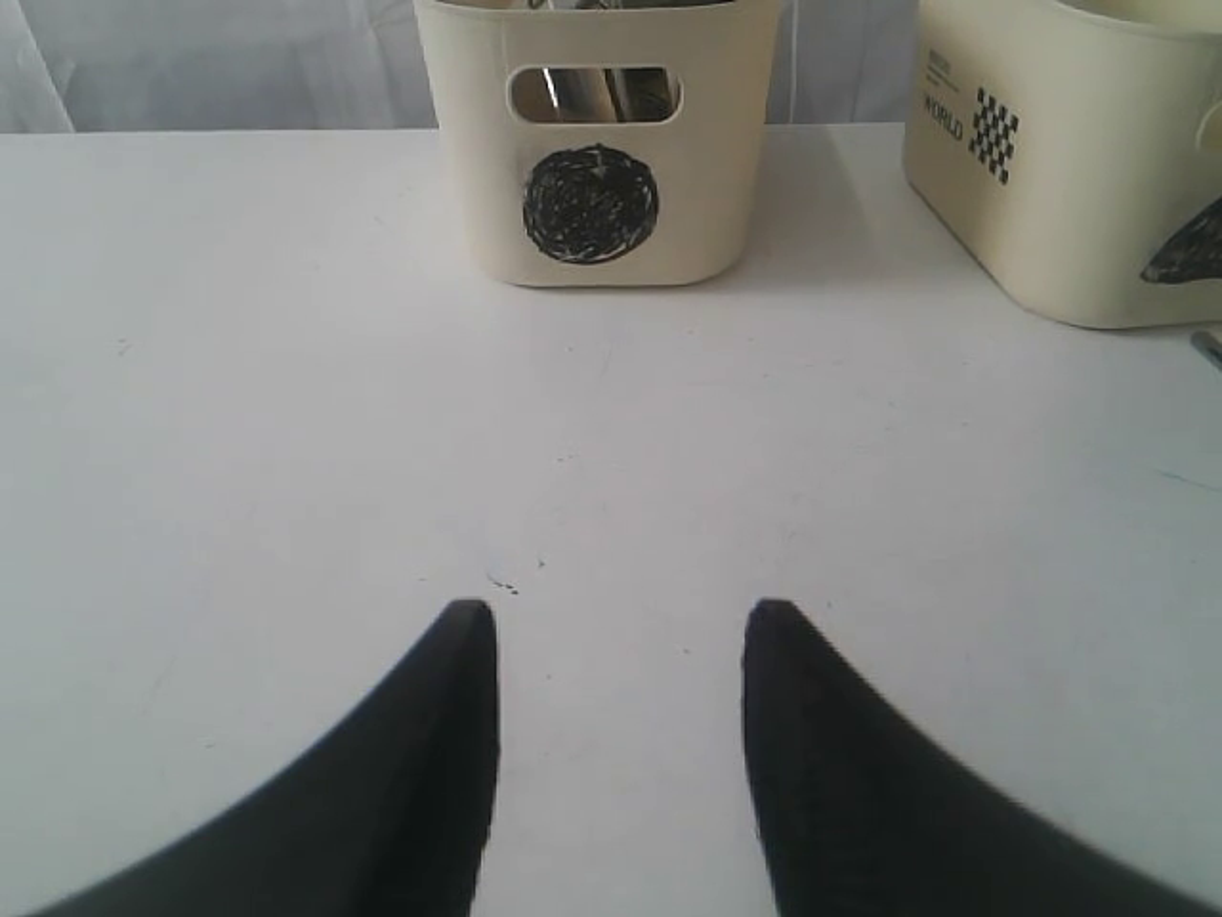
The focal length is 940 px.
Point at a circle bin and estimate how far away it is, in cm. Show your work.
Location: (638, 201)
Edges: (443, 143), (760, 143)
Size in pixels = 760 - 443 = 317 px
True size ≈ 15.5 cm
Distance from the camera = focal length · true size / size in pixels = 940 · 15.5 / 317 = 46.0 cm
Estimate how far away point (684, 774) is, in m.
0.272
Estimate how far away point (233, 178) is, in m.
0.629
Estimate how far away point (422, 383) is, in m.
0.436
